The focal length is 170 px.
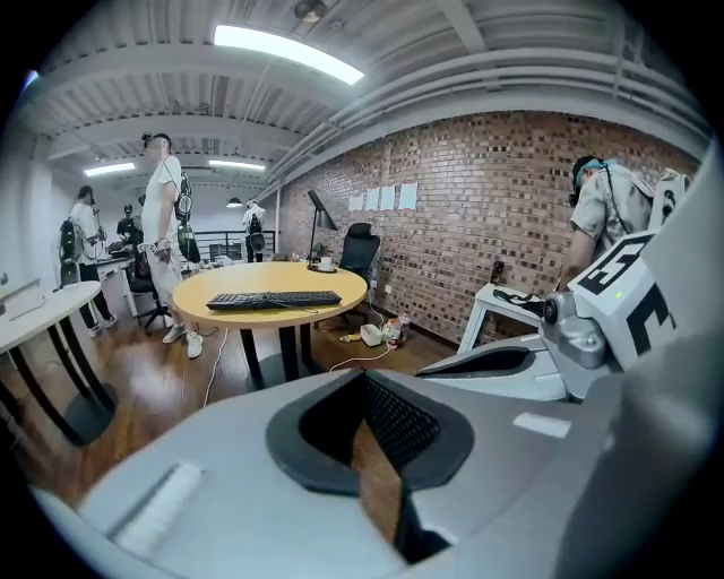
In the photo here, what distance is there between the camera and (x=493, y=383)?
0.077m

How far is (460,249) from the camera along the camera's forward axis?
1.465 metres

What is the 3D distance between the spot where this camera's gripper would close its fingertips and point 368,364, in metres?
1.386

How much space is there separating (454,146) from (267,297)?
80.62 inches

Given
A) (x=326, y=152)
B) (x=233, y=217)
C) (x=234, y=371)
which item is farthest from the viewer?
(x=233, y=217)

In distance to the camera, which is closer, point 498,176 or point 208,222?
point 498,176

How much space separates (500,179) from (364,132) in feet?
6.717

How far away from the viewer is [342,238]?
2743 millimetres

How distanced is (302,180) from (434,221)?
11.515ft

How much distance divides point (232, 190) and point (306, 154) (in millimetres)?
3425

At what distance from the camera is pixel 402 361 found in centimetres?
142.2

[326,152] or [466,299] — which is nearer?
[466,299]

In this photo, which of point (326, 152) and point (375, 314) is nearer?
point (375, 314)

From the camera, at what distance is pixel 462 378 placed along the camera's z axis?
9.4 centimetres

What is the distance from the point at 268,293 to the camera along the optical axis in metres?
0.574

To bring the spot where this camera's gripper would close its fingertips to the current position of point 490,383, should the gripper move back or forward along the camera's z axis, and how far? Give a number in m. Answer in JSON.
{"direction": "back", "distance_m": 0.031}

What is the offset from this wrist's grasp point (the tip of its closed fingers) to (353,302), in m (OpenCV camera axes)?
(-0.036, 0.011, 0.555)

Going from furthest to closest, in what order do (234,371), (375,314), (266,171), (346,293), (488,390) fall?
(266,171) → (375,314) → (234,371) → (346,293) → (488,390)

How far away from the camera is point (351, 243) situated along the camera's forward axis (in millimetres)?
1988

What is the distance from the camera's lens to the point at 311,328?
71.05 inches

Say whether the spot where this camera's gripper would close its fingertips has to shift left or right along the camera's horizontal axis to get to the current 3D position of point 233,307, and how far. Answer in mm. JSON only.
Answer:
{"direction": "left", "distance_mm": 396}

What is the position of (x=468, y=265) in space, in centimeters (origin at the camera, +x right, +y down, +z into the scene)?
(100.9, -19.5, 143.1)

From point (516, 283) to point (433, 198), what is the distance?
3.697 feet

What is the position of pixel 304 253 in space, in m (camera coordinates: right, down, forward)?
(-1.301, -0.756, 3.850)

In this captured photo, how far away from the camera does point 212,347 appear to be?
4.038 ft

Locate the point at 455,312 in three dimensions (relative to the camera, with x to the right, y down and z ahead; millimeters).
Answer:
(952, 268, 1578)

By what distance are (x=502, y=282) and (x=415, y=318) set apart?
1.001 metres
